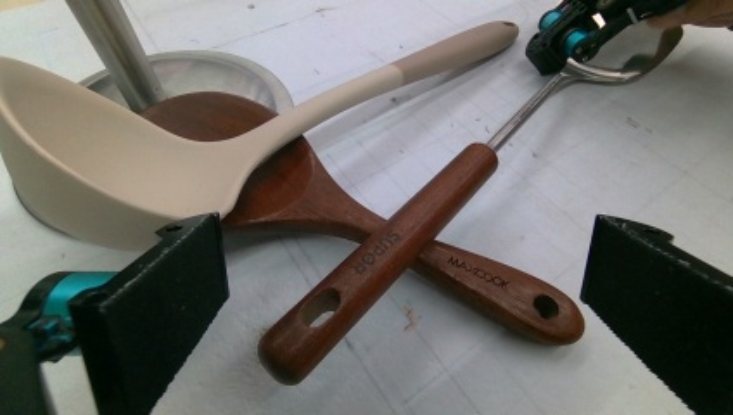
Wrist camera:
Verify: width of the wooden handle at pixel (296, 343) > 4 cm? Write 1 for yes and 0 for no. 0
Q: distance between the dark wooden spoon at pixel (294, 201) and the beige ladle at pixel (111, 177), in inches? That's roughly 2.7 in.
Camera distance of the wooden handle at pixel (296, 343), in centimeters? I'd say 11.8 cm.
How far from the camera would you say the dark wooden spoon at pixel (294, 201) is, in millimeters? Approximately 160 mm.
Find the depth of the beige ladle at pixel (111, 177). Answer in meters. It's about 0.140 m away.
